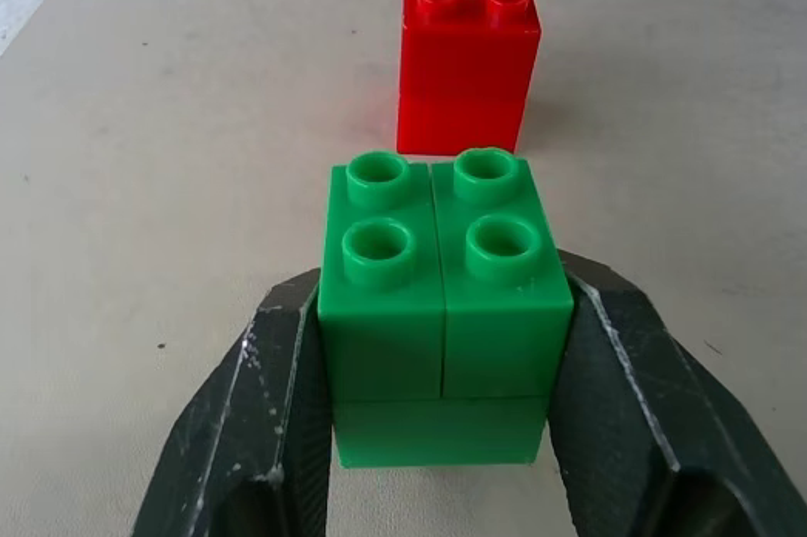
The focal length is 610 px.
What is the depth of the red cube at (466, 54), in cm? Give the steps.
True span ≈ 3.1 cm
Edges: (402, 52), (536, 58)
Span in the image = √((536 − 402)² + (58 − 52)²) = 134 px
Distance = focal length × true span / span in the image = 610 × 3.1 / 134 = 14.1 cm
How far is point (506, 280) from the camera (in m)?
0.079
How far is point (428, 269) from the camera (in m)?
0.082
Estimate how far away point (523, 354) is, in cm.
8.2
